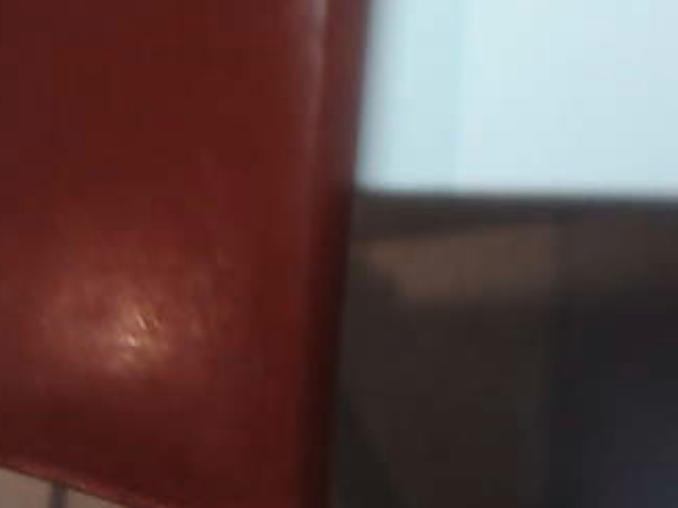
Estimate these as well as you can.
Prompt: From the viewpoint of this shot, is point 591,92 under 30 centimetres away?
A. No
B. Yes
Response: B. Yes

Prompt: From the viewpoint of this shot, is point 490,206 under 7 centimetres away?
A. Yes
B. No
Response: B. No

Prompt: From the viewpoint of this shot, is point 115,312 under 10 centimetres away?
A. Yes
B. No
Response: B. No

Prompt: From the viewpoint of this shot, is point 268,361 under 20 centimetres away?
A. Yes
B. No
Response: A. Yes

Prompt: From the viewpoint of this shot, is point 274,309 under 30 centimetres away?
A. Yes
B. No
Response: A. Yes

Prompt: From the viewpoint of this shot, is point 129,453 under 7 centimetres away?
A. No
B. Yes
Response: A. No

